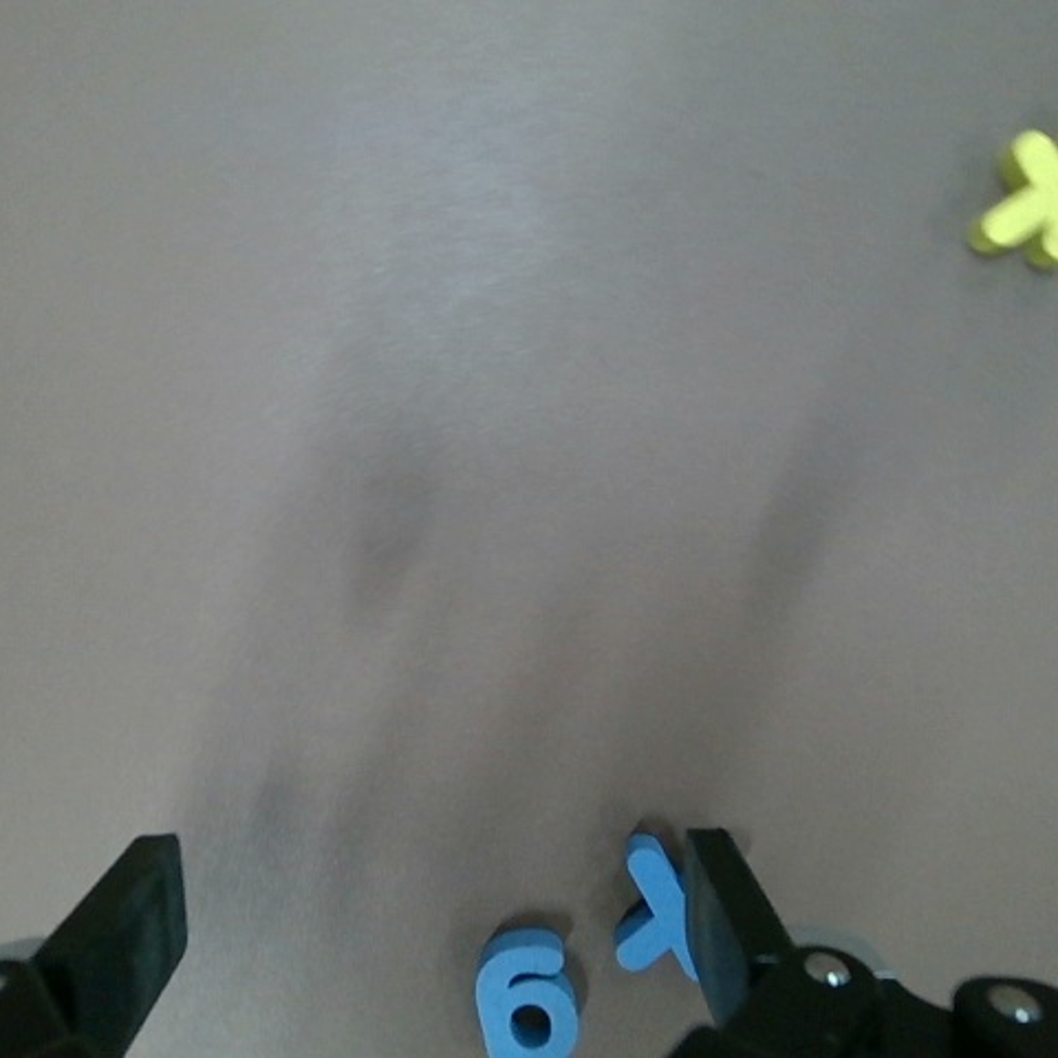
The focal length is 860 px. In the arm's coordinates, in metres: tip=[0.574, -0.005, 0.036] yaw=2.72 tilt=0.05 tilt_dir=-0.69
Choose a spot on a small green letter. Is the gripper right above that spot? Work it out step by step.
Small green letter: pixel (1048, 214)
Spot straight below the gripper: (452, 769)
Offset right in the picture ≈ 0.126 m
Offset up in the picture ≈ 0.121 m
Picture right, in the arm's axes = (cos(yaw), sin(yaw)) = (cos(2.72), sin(2.72)) = (-0.912, 0.409)
Picture up, in the arm's axes = (-sin(yaw), cos(yaw)) = (-0.409, -0.912)
Move = offset right · picture right + offset up · picture up = 0.126 · (-0.912, 0.409) + 0.121 · (-0.409, -0.912) = (-0.164, -0.059) m
New position = tip + move = (0.574, -0.005) + (-0.164, -0.059) = (0.410, -0.064) m
Distance to move = √((-0.164)² + (-0.059)²) = 0.174 m
Lined up (within 0.02 m)? 0.174 ≥ 0.02, so no
